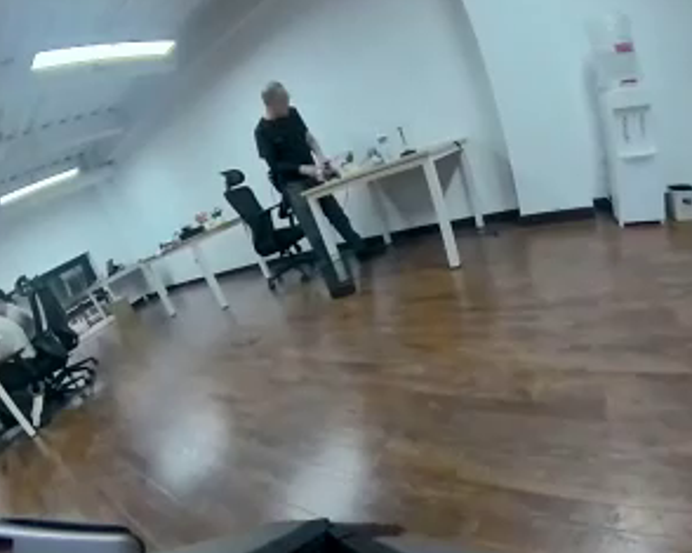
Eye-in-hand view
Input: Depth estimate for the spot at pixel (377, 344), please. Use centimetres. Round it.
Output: 159 cm.
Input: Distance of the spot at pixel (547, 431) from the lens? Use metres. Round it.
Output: Approximately 0.82 m.
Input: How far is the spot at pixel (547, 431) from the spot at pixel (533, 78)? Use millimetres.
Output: Approximately 2256 mm.
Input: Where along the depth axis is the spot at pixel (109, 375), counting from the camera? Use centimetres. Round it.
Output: It's about 267 cm away.
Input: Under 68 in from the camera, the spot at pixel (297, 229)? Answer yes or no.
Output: No.
